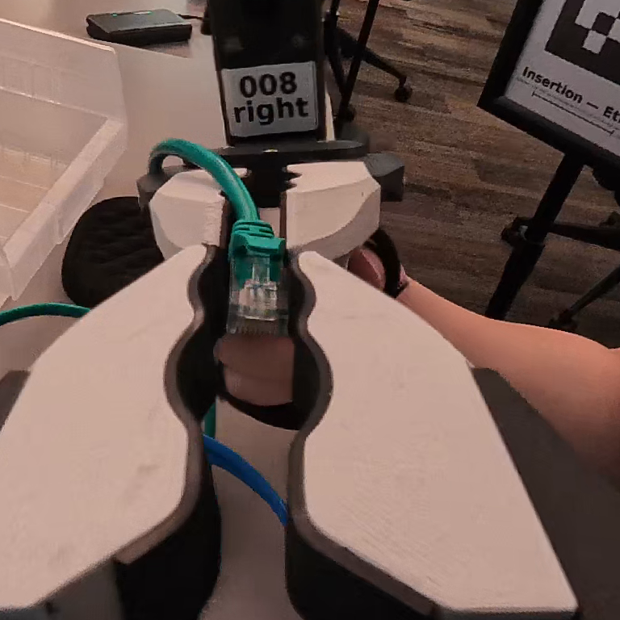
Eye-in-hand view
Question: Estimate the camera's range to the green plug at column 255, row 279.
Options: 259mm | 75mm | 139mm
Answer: 139mm

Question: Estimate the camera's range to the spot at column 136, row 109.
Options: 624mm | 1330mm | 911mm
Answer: 624mm

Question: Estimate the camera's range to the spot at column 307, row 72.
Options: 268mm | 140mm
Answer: 268mm

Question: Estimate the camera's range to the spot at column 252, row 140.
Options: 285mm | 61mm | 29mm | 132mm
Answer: 285mm

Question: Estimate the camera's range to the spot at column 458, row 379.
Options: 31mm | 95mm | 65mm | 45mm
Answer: 95mm

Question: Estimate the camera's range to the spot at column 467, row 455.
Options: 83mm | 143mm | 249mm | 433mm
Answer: 83mm

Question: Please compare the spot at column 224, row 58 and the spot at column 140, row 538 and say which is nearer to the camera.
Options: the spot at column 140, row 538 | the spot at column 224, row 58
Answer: the spot at column 140, row 538

